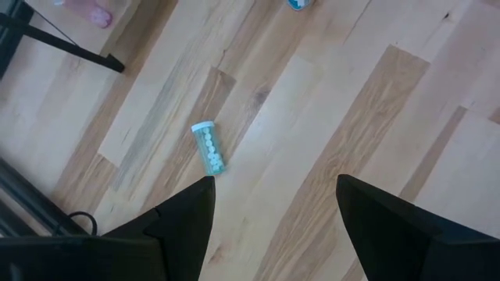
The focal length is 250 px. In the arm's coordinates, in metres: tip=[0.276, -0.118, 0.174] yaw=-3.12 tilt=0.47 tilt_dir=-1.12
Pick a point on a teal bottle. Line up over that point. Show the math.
Teal bottle: at (208, 148)
Going straight down, the gripper lands at: (295, 171)
Gap right in the picture ≈ -0.102 m
Gap up in the picture ≈ 0.026 m
Picture right, in the arm's axes = (cos(yaw), sin(yaw)) = (cos(-3.12), sin(-3.12)) = (-1.000, -0.022)
Picture up, in the arm's axes = (-sin(yaw), cos(yaw)) = (0.022, -1.000)
Move = gap right × picture right + gap up × picture up = -0.102 × (-1.000, -0.022) + 0.026 × (0.022, -1.000) = (0.103, -0.024) m
Goal = tip + move = (0.276, -0.118) + (0.103, -0.024) = (0.379, -0.142) m
Distance to move = √(0.103² + (-0.024)²) = 0.106 m
Lined up before moving (within 0.02 m)? 0.106 ≥ 0.02, so no
